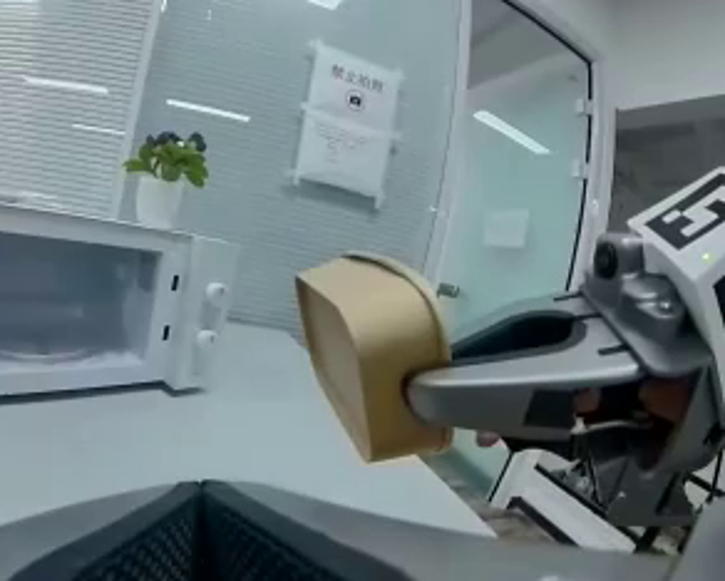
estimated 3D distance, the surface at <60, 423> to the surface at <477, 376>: 43 cm
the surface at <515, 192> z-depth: 207 cm
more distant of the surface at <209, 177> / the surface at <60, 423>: the surface at <209, 177>
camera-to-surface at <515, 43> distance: 188 cm
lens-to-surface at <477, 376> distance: 17 cm
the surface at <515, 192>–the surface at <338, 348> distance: 211 cm
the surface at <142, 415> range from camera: 41 cm
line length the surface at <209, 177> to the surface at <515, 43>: 180 cm
